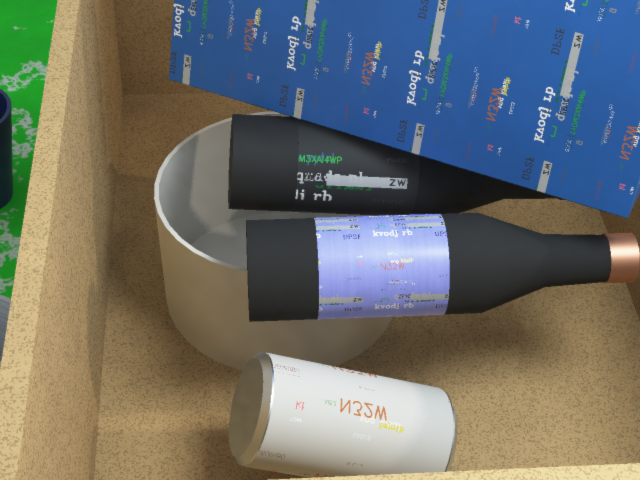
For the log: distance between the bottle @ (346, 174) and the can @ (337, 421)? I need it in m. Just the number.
0.156
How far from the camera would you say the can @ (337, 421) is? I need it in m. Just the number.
0.700
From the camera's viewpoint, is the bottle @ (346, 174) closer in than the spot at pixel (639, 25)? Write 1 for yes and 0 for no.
0
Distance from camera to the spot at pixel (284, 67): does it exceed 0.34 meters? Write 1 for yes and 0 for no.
1
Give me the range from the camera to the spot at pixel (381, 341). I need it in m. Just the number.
0.857
